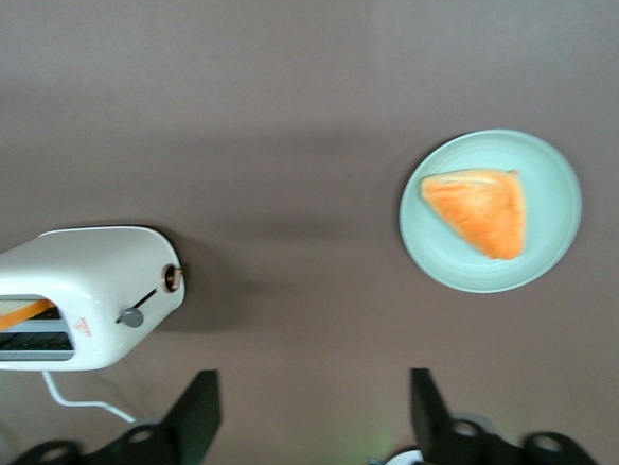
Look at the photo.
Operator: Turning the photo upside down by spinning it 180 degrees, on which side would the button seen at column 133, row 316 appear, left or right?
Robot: right
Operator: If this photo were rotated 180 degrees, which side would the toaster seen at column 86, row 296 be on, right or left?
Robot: right
